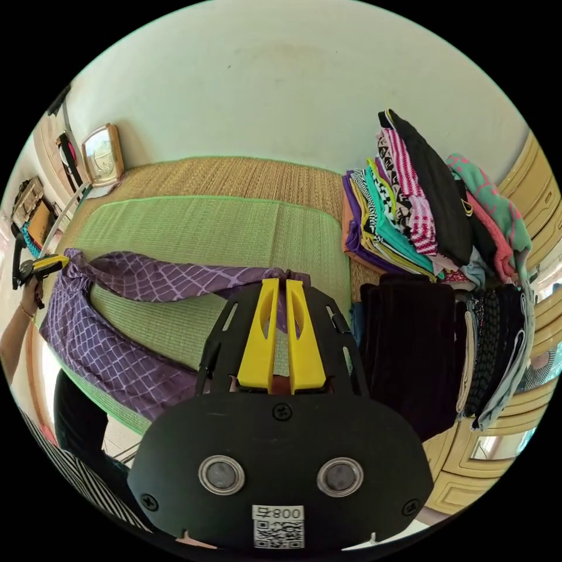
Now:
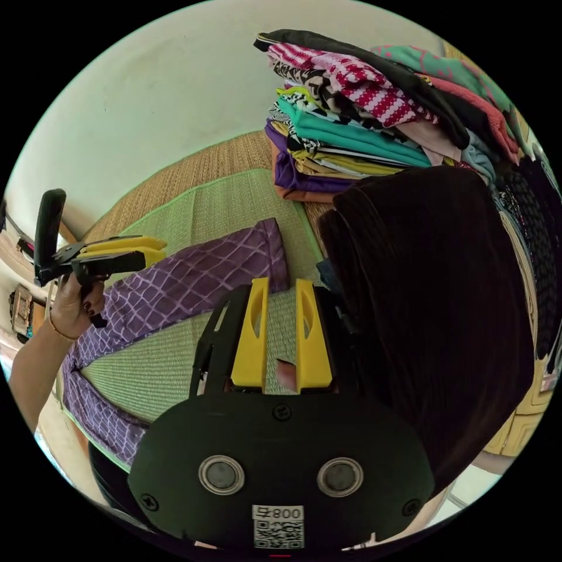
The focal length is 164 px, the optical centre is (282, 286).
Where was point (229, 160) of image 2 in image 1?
[307, 190]
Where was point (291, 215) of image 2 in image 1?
[341, 264]
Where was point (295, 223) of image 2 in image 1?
[342, 271]
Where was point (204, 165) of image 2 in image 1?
[286, 181]
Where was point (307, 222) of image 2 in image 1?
[348, 272]
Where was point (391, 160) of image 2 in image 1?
[412, 260]
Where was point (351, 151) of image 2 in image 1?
[394, 249]
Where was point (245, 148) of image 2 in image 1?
[321, 186]
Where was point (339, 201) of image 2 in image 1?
[382, 289]
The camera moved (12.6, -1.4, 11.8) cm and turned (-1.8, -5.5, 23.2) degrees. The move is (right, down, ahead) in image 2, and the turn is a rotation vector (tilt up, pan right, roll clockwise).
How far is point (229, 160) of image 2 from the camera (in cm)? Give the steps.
Match in image 1: (307, 190)
Lens distortion: too large to triangulate
Depth by eye ≈ 32.6 cm
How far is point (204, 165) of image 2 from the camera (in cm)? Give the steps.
Match in image 1: (286, 181)
Lens distortion: too large to triangulate
Depth by eye ≈ 33.4 cm
